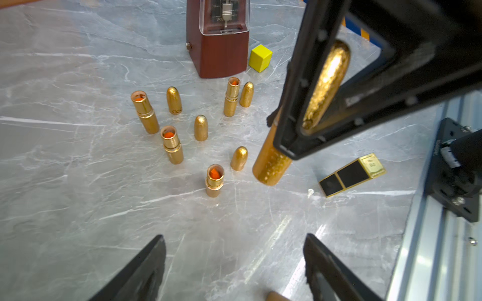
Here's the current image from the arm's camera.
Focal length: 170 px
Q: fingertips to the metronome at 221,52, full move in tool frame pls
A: left: 2.2 cm, up: 9.3 cm, forward: 24.3 cm
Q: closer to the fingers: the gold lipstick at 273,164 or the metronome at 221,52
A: the gold lipstick
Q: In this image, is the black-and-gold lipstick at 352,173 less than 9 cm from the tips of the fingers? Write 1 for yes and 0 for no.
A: 0
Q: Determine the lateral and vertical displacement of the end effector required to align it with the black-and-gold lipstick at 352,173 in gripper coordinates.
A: right: 12.9 cm, down: 2.1 cm
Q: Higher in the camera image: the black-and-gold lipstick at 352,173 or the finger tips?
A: the black-and-gold lipstick at 352,173
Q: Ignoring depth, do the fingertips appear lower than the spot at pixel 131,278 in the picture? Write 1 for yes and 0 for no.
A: 0
